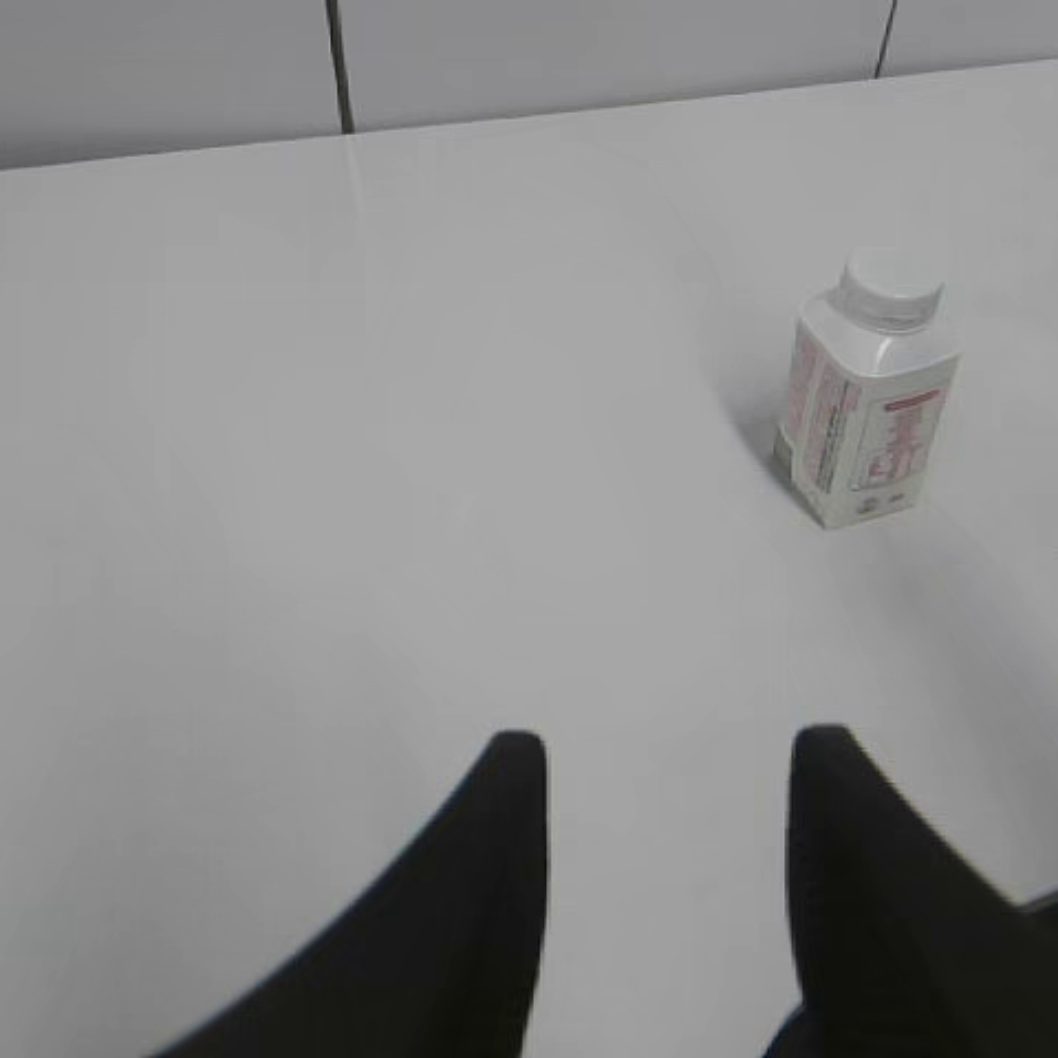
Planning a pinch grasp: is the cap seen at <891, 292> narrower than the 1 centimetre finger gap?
No.
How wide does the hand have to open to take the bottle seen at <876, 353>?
~5.9 centimetres.
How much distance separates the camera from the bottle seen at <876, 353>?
~39.3 centimetres.
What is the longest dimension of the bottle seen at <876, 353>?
~11.5 centimetres.
